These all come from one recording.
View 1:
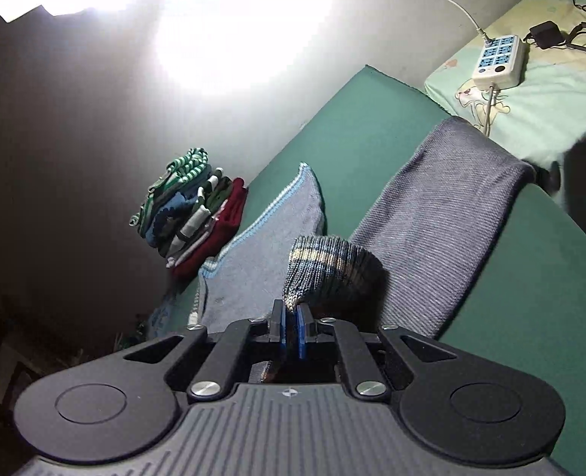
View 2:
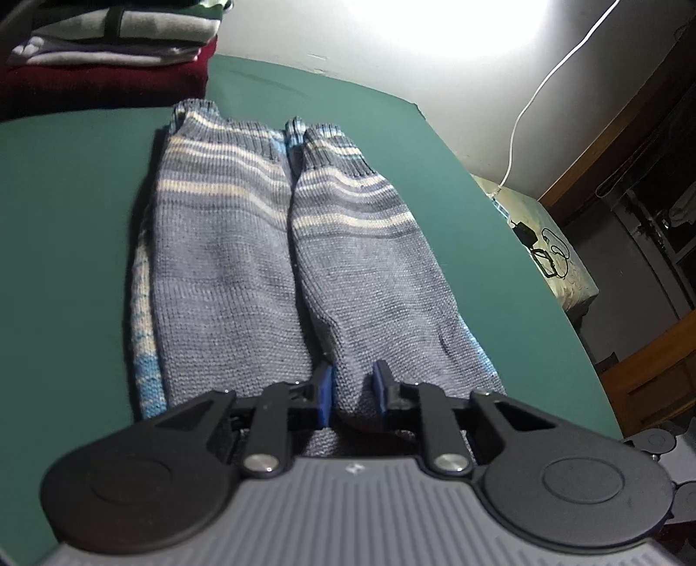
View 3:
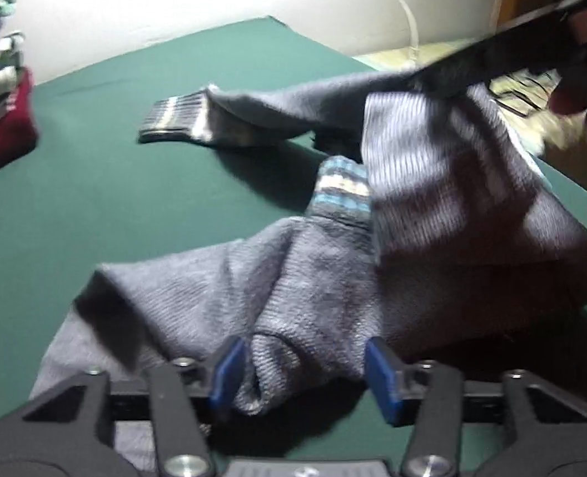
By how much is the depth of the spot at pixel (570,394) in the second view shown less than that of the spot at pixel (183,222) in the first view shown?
14.0 inches
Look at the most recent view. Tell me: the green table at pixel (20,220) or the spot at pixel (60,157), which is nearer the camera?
the green table at pixel (20,220)
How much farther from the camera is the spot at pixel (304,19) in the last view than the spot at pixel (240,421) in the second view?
27.3 inches
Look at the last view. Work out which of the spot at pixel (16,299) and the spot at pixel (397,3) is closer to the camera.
the spot at pixel (16,299)
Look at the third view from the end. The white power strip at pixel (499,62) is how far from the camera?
13.1 inches
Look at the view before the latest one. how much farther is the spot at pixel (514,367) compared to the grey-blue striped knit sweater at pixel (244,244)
3.6 inches
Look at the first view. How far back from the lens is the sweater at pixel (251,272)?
16.4 inches
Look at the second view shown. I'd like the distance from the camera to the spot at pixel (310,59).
18.9 inches
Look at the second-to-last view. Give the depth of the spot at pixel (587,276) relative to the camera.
39.7 inches
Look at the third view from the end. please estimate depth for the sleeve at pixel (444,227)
7.2 inches
